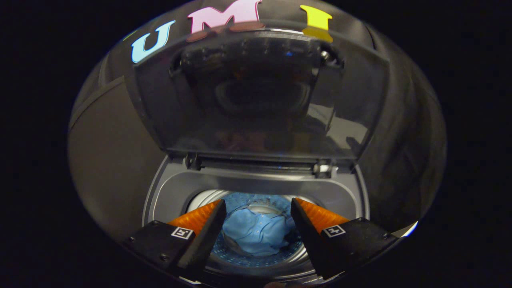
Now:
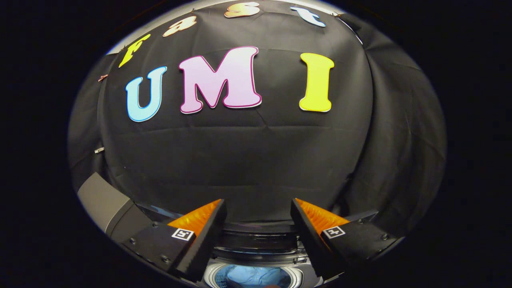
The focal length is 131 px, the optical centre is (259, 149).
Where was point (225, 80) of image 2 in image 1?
[231, 16]
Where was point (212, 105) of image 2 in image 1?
[217, 31]
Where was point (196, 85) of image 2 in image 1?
[203, 22]
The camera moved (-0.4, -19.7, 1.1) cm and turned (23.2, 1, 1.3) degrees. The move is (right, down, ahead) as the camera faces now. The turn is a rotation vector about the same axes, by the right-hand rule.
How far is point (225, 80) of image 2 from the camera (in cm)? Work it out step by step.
In image 1: (231, 16)
Lens distortion: too large to triangulate
Depth by eye ≈ 43.1 cm
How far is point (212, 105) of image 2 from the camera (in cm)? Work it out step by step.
In image 1: (217, 31)
Lens distortion: too large to triangulate
Depth by eye ≈ 47.6 cm
